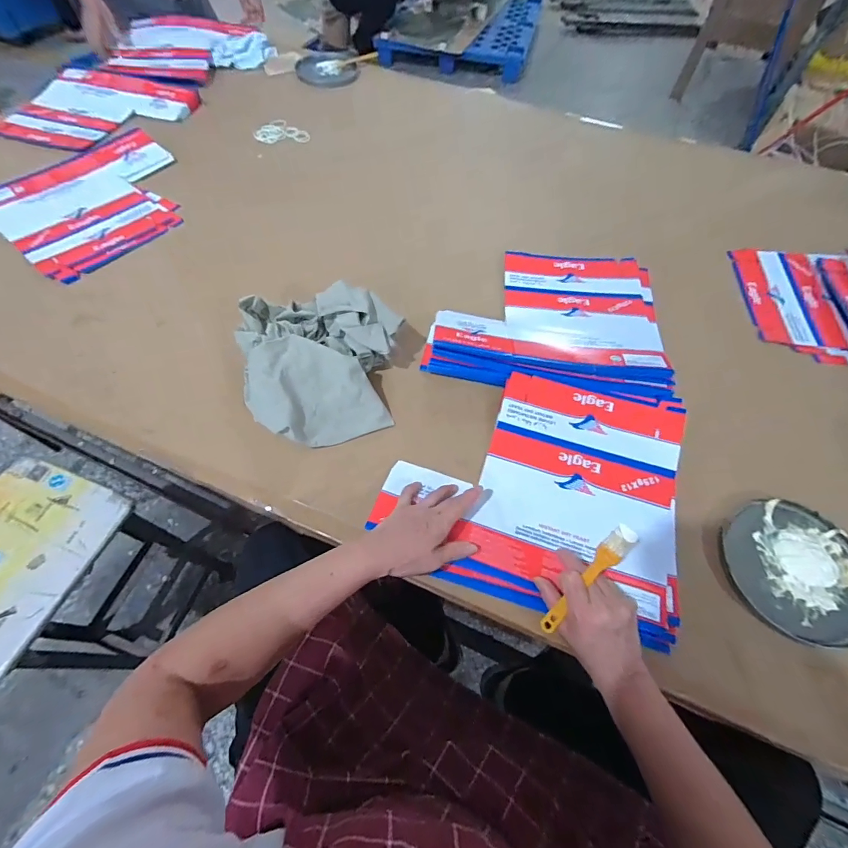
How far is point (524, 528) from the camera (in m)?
0.528
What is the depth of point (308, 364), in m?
0.550
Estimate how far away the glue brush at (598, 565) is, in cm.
42.7
